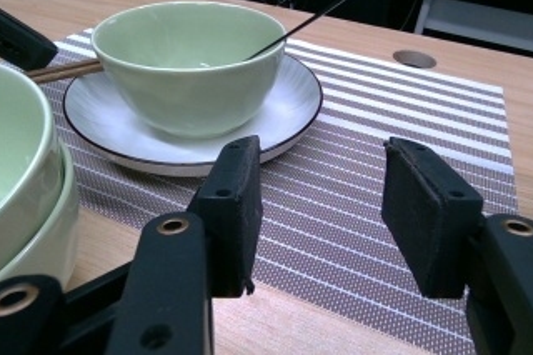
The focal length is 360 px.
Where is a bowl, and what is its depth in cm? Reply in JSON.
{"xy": [175, 49], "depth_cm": 28.4}
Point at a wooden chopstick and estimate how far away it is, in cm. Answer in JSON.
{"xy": [45, 75], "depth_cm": 25.6}
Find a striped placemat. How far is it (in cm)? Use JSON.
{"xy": [330, 259], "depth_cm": 19.4}
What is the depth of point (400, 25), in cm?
191.8
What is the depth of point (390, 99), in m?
0.335
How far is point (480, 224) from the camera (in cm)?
7.2
